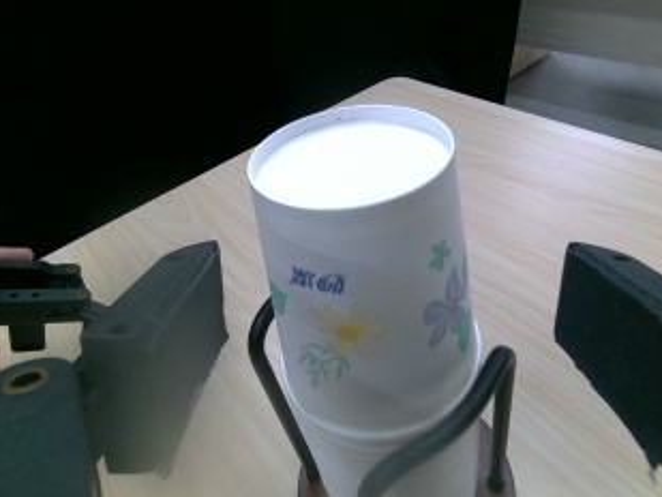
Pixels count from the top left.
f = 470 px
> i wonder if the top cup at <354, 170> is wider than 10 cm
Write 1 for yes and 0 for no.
0
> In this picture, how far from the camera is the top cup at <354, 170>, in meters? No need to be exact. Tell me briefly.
Along the camera's viewing axis, the top cup at <354, 170> is 0.12 m out.
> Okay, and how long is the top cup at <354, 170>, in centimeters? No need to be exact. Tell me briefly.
Tip to tip, the top cup at <354, 170> measures about 10 cm.
